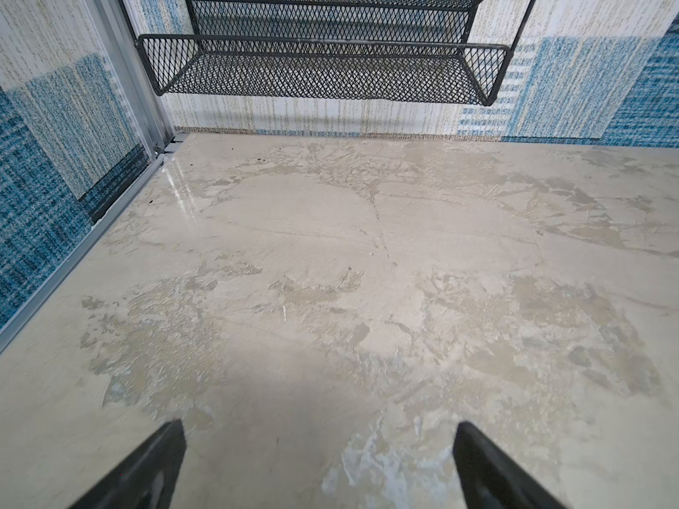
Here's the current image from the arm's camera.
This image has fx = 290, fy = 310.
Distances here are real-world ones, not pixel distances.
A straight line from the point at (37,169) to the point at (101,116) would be 4 inches long.
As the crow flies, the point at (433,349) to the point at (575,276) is 5 inches.
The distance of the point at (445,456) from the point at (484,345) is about 3 inches.
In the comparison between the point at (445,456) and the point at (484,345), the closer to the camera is the point at (445,456).
